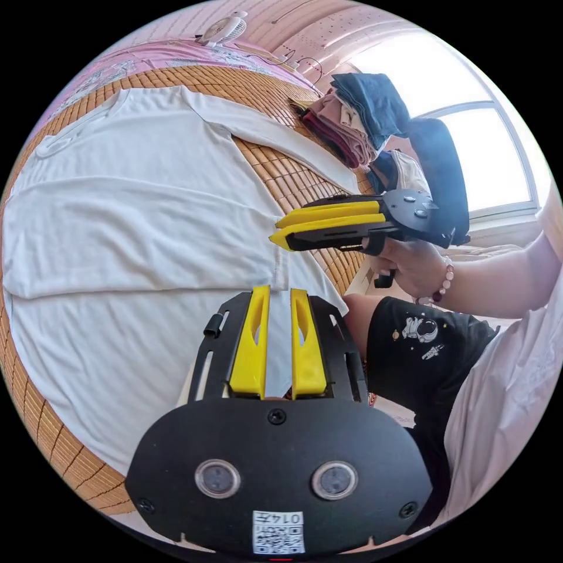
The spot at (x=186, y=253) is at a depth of 19 cm.
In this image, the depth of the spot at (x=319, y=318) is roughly 9 cm.
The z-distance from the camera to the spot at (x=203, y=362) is 7 cm.
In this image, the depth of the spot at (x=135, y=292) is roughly 15 cm.
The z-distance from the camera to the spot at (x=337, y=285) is 37 cm.
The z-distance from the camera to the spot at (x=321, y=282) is 33 cm.
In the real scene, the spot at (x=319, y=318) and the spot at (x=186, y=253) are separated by 19 cm, point to point.
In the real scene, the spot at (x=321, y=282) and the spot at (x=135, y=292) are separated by 31 cm, point to point.
